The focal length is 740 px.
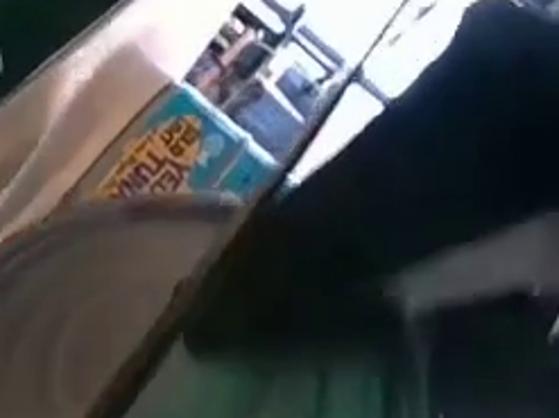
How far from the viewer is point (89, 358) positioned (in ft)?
0.329

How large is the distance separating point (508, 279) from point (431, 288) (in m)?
0.013

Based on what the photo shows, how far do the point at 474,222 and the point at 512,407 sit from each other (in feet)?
0.148

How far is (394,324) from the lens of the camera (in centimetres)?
12.2

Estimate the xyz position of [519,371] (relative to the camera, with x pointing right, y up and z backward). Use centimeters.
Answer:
(2.8, -2.0, -9.6)

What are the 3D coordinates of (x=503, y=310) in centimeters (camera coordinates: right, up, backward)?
(3.7, -1.8, -13.6)

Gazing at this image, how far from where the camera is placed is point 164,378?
104 millimetres

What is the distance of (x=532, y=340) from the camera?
102 mm

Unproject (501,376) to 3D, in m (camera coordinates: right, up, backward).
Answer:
(0.026, -0.021, -0.098)

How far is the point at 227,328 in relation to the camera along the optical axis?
11.3 cm

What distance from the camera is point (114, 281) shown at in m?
0.110

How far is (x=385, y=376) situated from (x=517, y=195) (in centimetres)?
4.3

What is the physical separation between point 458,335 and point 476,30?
0.069 m

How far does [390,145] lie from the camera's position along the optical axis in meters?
0.143

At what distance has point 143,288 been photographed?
0.110 meters

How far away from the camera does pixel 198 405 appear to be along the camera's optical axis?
0.337 feet
